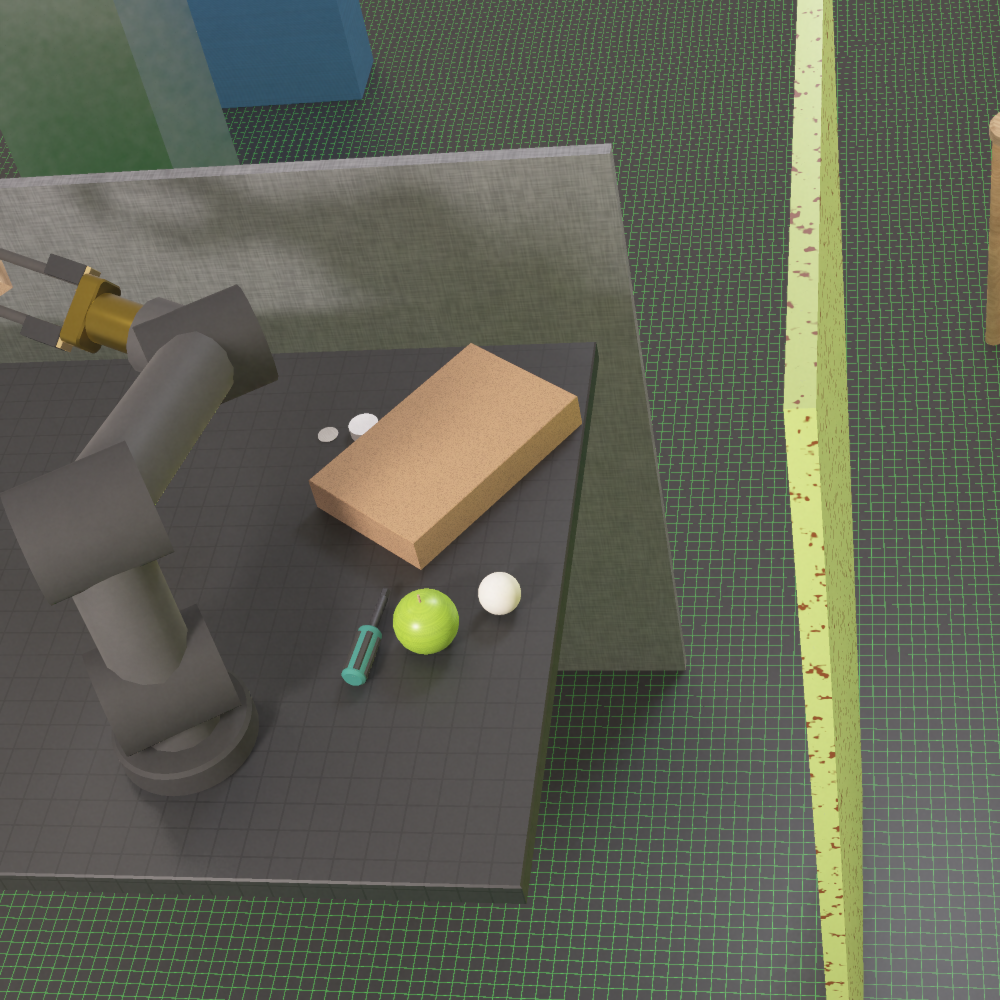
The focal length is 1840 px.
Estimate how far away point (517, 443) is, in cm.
195.6
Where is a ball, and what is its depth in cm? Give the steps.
Location: (499, 593)
Edge pixels: (478, 593), (520, 593)
Size in the image = 520 - 478 = 42 px
Real size ~ 4.2 cm
Distance from the camera = focal length * real size / size in the image = 1840 * 4.2 / 42 = 184.0 cm
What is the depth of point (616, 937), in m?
2.583
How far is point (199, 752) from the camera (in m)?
1.750
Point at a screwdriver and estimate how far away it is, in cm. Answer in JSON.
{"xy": [365, 646], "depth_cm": 181.9}
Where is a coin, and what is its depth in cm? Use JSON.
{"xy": [328, 434], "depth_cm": 207.3}
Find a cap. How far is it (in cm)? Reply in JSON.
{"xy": [361, 425], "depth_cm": 205.8}
